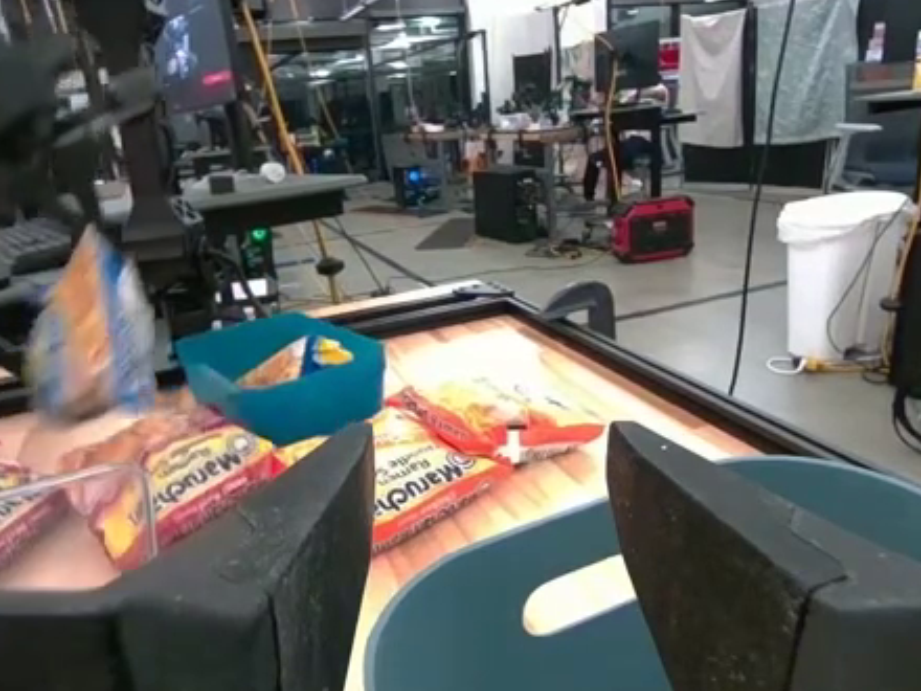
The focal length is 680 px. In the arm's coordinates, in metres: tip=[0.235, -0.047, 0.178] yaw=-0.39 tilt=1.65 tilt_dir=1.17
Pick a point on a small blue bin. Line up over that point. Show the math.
Small blue bin: pixel (294, 411)
Spot straight below the gripper: below the picture
Offset right in the picture ~ -0.131 m
Offset up in the picture ~ 0.382 m
Picture right, in the arm's axes = (cos(yaw), sin(yaw)) = (cos(-0.39), sin(-0.39)) = (0.925, -0.380)
Picture up, in the arm's axes = (-sin(yaw), cos(yaw)) = (0.380, 0.925)
Move = offset right * picture right + offset up * picture up = -0.131 * (0.925, -0.380) + 0.382 * (0.380, 0.925) = (0.024, 0.403) m
New position = tip + move = (0.235, -0.047) + (0.024, 0.403) = (0.259, 0.356) m
Distance to move = sqrt(0.024**2 + 0.403**2) = 0.404 m
Lined up already (within 0.02 m)? 0.404 >= 0.02, so no
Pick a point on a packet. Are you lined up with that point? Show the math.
Packet: pixel (93, 336)
Spot straight below the gripper: below the picture
Offset right in the picture ~ -0.239 m
Offset up in the picture ~ 0.321 m
Picture right, in the arm's axes = (cos(yaw), sin(yaw)) = (cos(-0.39), sin(-0.39)) = (0.925, -0.380)
Picture up, in the arm's axes = (-sin(yaw), cos(yaw)) = (0.380, 0.925)
Move = offset right * picture right + offset up * picture up = -0.239 * (0.925, -0.380) + 0.321 * (0.380, 0.925) = (-0.099, 0.388) m
New position = tip + move = (0.235, -0.047) + (-0.099, 0.388) = (0.136, 0.341) m
Distance to move = sqrt((-0.099)**2 + 0.388**2) = 0.400 m
Lined up (within 0.02 m)? 0.400 >= 0.02, so no
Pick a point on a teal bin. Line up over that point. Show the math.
Teal bin: pixel (451, 652)
Spot straight below the gripper: below the picture
Offset right in the picture ~ -0.015 m
Offset up in the picture ~ 0.075 m
Picture right, in the arm's axes = (cos(yaw), sin(yaw)) = (cos(-0.39), sin(-0.39)) = (0.925, -0.380)
Picture up, in the arm's axes = (-sin(yaw), cos(yaw)) = (0.380, 0.925)
Move = offset right * picture right + offset up * picture up = -0.015 * (0.925, -0.380) + 0.075 * (0.380, 0.925) = (0.015, 0.075) m
New position = tip + move = (0.235, -0.047) + (0.015, 0.075) = (0.250, 0.028) m
Distance to move = sqrt(0.015**2 + 0.075**2) = 0.076 m
Lined up already (within 0.02 m)? 0.076 >= 0.02, so no
